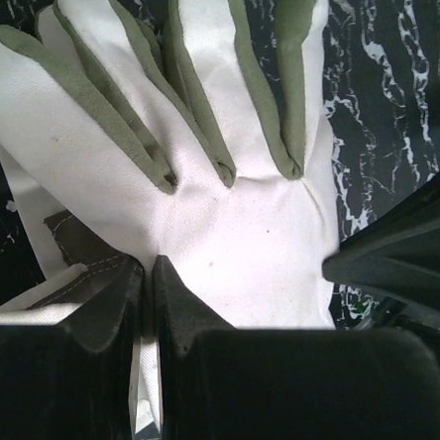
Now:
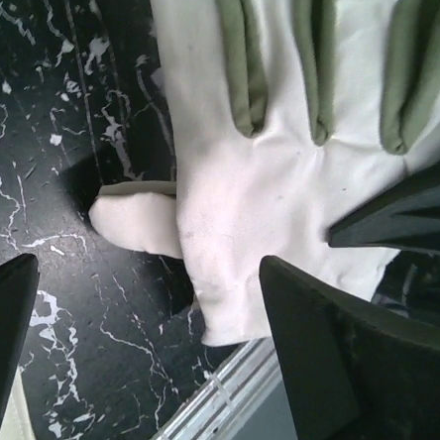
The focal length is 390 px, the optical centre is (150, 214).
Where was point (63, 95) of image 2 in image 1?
hidden
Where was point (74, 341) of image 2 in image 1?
hidden
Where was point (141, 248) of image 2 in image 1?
hidden
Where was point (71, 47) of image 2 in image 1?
hidden
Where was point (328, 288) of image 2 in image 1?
on the gripper
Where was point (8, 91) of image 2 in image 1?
out of view
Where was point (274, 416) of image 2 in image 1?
out of view
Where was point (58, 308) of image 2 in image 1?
hidden
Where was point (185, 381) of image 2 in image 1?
out of view
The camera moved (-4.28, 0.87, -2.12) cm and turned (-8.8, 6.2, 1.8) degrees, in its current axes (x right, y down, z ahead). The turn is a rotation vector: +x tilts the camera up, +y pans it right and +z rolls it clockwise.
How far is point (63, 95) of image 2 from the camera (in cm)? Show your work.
In image 1: hidden, so can't triangulate
Depth by eye: about 21.1 cm
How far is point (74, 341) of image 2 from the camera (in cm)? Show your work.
In image 1: hidden, so can't triangulate
Depth by eye: about 25.5 cm
